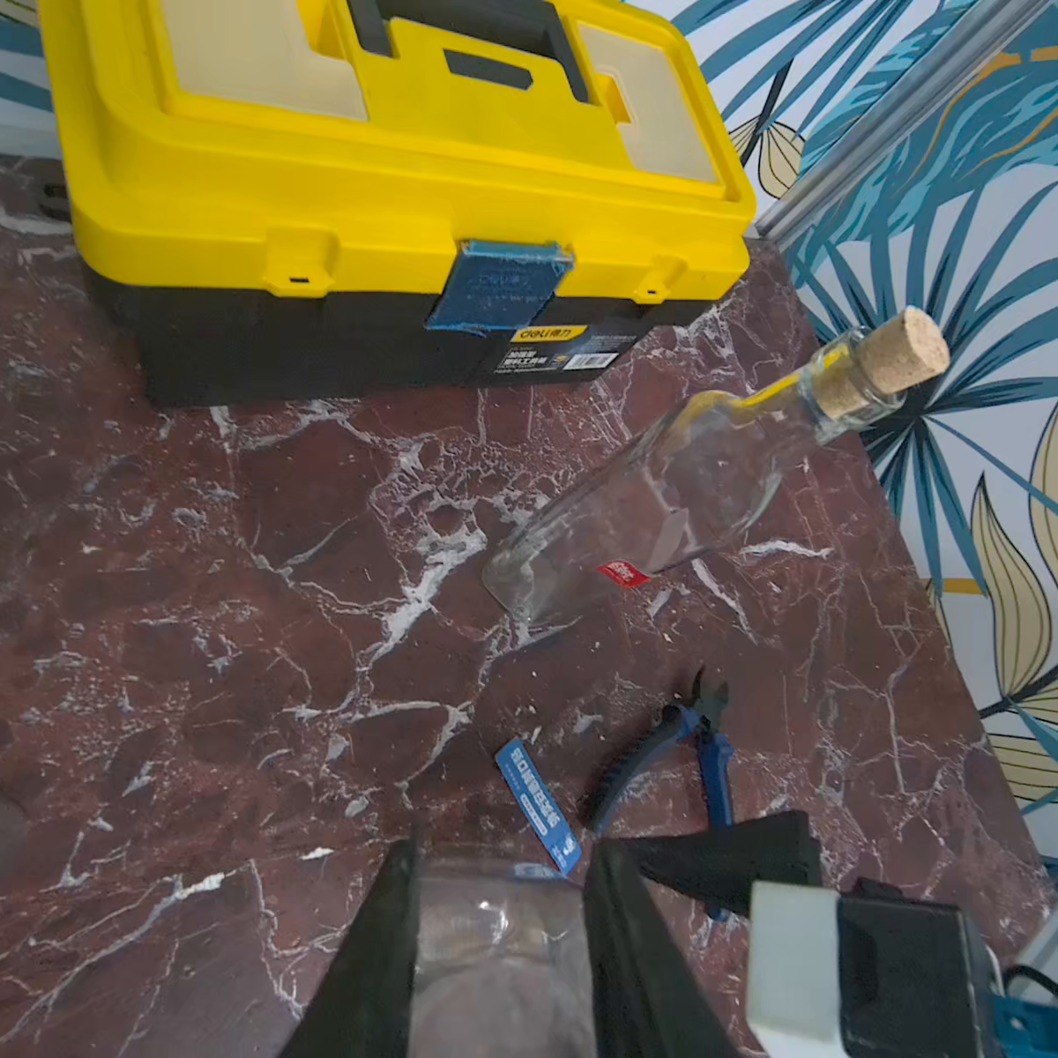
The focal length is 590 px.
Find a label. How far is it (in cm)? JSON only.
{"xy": [532, 795], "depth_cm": 37.0}
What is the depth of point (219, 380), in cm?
32.3
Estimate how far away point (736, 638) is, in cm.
48.8
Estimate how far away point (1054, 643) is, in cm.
57.9
